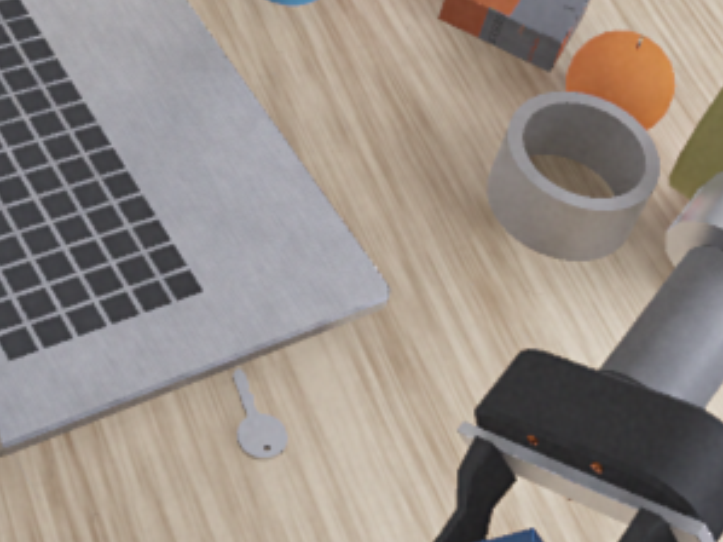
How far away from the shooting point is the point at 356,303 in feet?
2.671

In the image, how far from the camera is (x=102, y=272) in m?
0.792

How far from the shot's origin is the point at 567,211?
847mm

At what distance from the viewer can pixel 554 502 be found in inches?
30.54

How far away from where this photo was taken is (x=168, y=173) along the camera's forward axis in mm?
844

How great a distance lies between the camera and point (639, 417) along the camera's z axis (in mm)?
569

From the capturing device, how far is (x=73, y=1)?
91.3cm

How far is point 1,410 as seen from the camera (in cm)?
73.0

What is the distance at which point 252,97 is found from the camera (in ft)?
2.932
